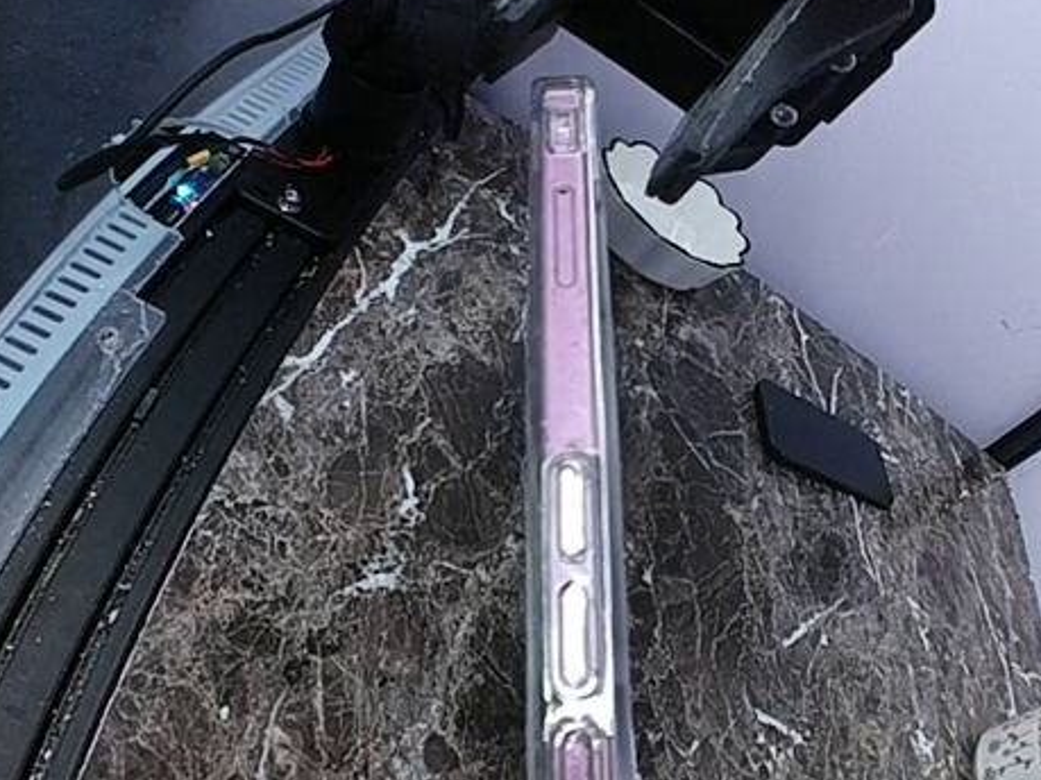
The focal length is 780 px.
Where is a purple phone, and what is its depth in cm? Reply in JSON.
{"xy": [584, 749], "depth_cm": 7.3}
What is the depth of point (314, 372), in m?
0.359
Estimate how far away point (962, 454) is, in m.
0.756
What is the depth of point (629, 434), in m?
0.465
